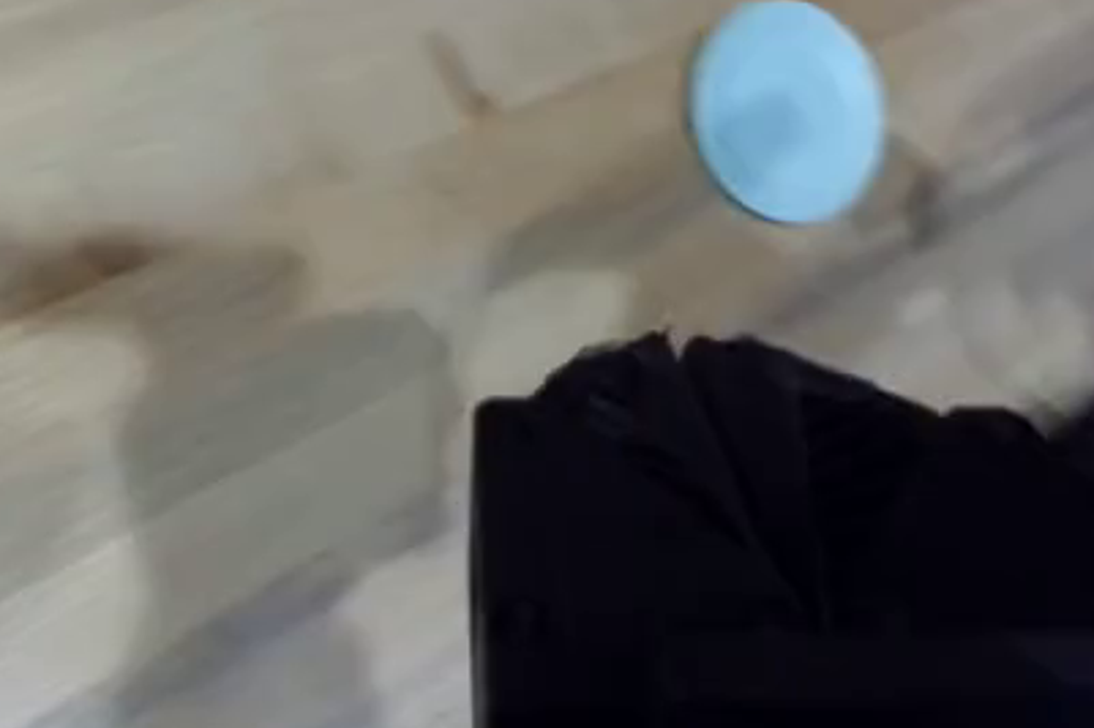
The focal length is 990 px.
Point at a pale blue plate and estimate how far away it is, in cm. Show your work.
Pixel: (781, 85)
Edge pixels: (787, 1), (787, 222)
Size in pixels = 222 - 1 = 221 px
Real size: about 11.2 cm
Depth = focal length * real size / size in pixels = 990 * 11.2 / 221 = 50.2 cm
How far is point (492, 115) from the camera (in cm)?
44.9
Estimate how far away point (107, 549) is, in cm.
37.9
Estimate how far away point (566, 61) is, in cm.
46.4
